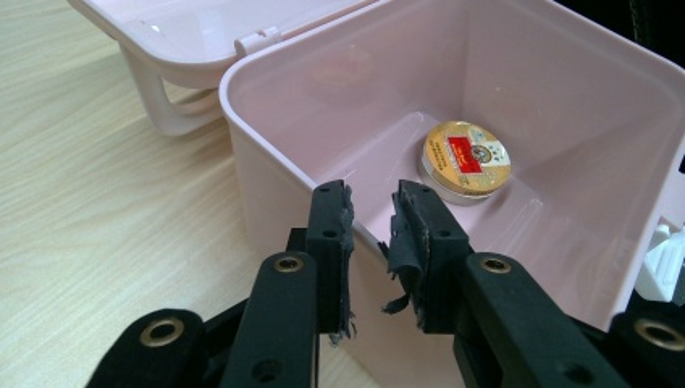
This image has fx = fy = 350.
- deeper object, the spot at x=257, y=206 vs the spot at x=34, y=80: spot at x=34, y=80
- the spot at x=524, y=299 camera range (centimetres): 6.0
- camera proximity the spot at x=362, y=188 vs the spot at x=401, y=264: spot at x=401, y=264
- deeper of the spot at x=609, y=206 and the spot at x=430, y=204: spot at x=609, y=206
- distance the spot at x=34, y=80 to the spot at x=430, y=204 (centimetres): 34.7
